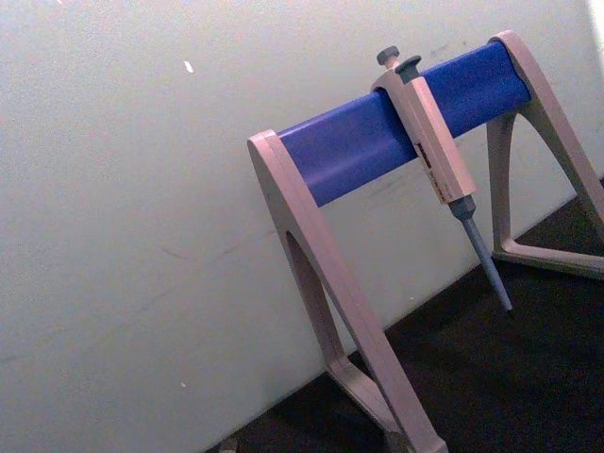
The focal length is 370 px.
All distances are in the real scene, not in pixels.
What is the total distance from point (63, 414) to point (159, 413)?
88 mm

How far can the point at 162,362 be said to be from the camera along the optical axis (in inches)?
14.86

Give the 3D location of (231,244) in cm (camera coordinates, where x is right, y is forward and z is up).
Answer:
(-7.3, 38.0, -2.5)

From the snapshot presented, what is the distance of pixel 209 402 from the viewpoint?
398 millimetres

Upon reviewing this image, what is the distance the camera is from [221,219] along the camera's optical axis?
0.373 m

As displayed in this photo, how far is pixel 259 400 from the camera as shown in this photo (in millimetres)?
416

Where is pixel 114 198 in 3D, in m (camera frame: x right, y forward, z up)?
(-0.174, 0.340, 0.020)

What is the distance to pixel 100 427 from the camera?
36.7cm

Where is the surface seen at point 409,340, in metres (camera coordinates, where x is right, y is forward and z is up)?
(0.104, 0.365, -0.117)

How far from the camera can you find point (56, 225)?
0.328 m

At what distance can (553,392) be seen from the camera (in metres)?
0.250

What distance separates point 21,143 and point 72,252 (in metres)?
0.101

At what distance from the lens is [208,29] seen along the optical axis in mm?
341

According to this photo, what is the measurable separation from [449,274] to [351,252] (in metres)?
0.138

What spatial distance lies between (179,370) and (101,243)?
15.3 cm

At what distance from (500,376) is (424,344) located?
0.080 m

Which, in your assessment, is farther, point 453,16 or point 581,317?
point 453,16

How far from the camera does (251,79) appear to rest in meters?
0.361

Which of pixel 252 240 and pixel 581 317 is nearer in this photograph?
pixel 581 317

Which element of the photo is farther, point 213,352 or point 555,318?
point 213,352

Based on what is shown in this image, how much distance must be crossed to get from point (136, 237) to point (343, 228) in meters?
0.211
